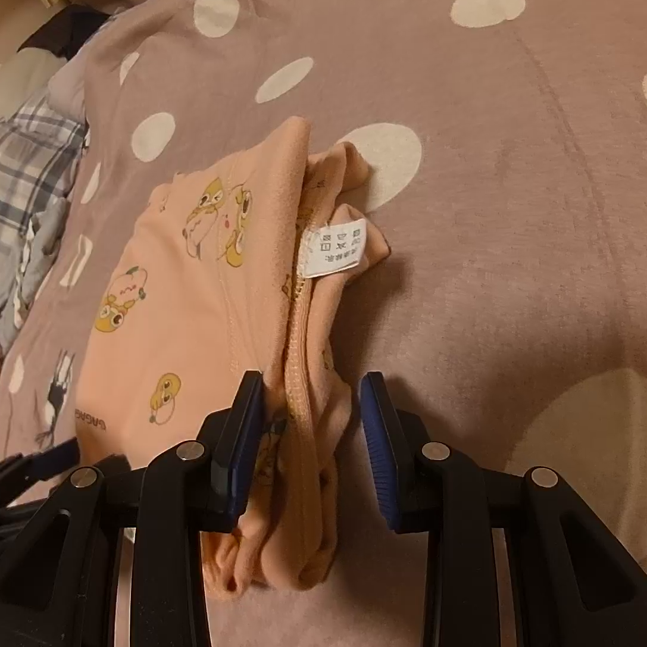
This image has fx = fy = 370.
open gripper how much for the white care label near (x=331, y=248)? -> 0.022 m
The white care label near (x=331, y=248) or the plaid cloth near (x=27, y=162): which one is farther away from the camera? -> the plaid cloth
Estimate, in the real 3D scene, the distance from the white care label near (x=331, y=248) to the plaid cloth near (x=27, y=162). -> 0.893 m
